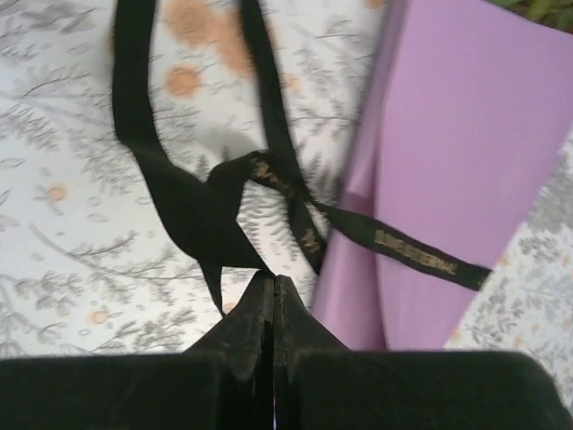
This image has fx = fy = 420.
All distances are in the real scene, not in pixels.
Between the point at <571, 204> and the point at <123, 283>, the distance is 565 mm.
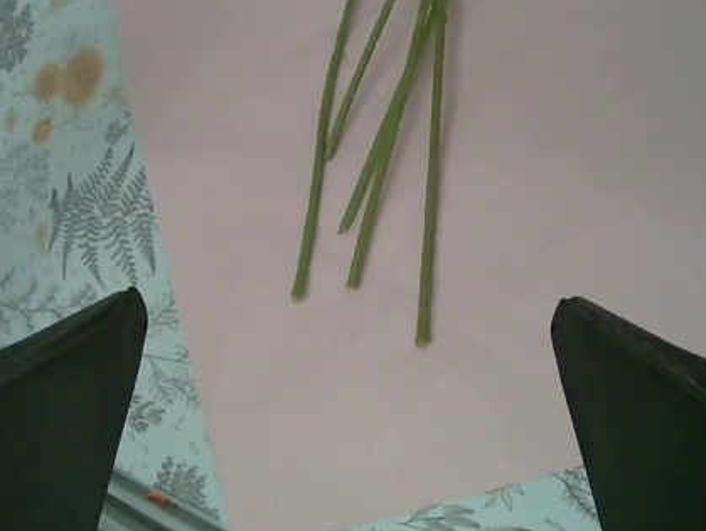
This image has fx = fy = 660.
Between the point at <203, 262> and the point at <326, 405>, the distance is 121 mm.
